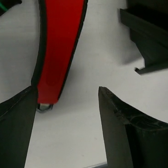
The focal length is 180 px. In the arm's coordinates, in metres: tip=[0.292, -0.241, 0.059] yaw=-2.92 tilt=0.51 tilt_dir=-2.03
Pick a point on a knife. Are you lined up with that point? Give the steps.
Knife: pixel (61, 28)
Going straight down, the gripper lands at: (59, 76)
Offset right in the image ≈ 0.002 m
Offset up in the image ≈ 0.048 m
Image right, in the arm's axes = (cos(yaw), sin(yaw)) = (cos(-2.92), sin(-2.92)) = (-0.976, -0.220)
Image up, in the arm's axes = (-sin(yaw), cos(yaw)) = (0.220, -0.976)
Move = offset right * image right + offset up * image up = 0.002 * (-0.976, -0.220) + 0.048 * (0.220, -0.976) = (0.009, -0.047) m
Goal = tip + move = (0.292, -0.241) + (0.009, -0.047) = (0.301, -0.288) m
Distance to move = sqrt(0.009^2 + (-0.047)^2) = 0.048 m
Lined up (within 0.02 m)? 0.048 >= 0.02, so no
